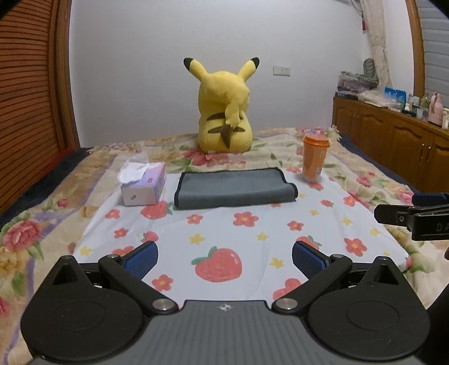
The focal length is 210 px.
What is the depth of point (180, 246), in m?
0.37
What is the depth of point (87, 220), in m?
0.45
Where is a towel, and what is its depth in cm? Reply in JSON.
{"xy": [233, 187], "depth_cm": 54.7}
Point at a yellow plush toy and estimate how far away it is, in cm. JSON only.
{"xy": [224, 112], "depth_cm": 81.1}
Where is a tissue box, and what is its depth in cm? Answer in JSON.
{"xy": [143, 184], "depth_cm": 47.6}
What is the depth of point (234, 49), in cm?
150.0
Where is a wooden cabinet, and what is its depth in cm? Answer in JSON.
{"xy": [398, 140], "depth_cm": 108.8}
